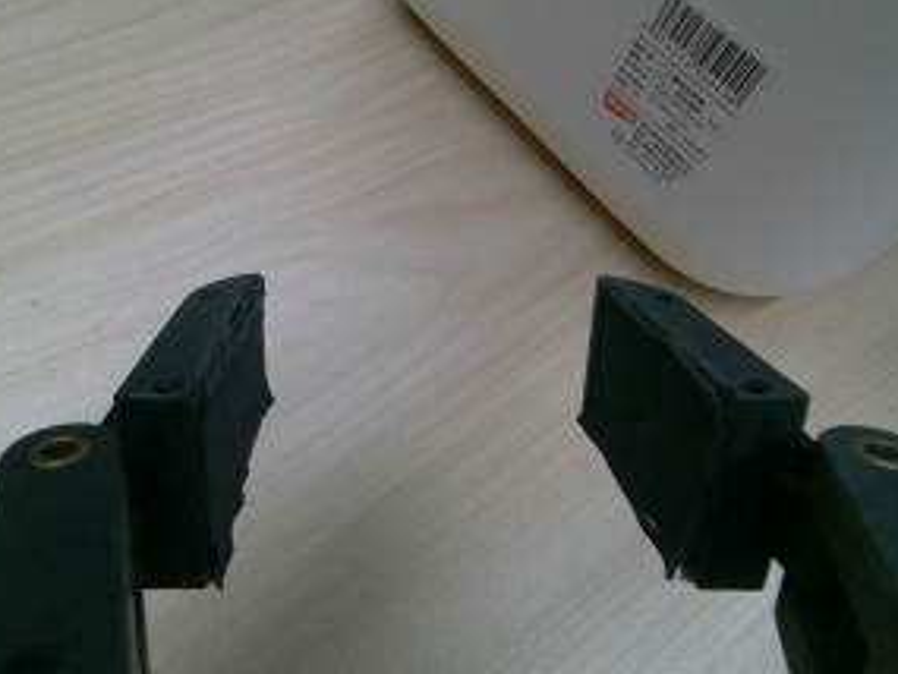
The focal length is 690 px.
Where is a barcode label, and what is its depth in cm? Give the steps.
Position in the image: (679, 26)
Edges: (660, 11), (754, 86)
Size in the image = √((754 - 660)² + (86 - 11)²) = 120 px
Real size ≈ 2.3 cm
Depth = focal length · real size / size in the image = 690 · 2.3 / 120 = 13.2 cm
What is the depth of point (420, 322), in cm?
16.0
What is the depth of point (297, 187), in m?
0.18
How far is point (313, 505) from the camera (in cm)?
13.5
